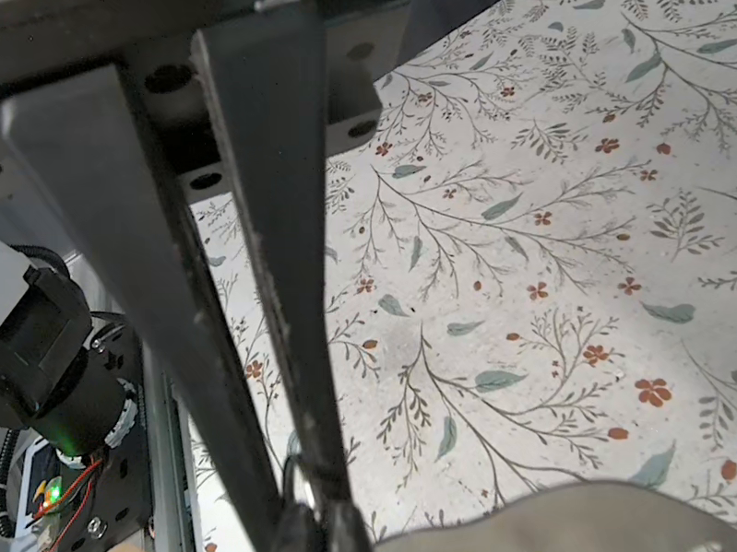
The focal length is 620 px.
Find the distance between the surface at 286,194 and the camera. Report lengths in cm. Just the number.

9.5

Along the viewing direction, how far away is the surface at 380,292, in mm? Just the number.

480

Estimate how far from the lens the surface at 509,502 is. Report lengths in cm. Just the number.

34.6

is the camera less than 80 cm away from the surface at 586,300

yep

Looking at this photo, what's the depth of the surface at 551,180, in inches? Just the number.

18.9

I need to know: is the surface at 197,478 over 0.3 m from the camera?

yep

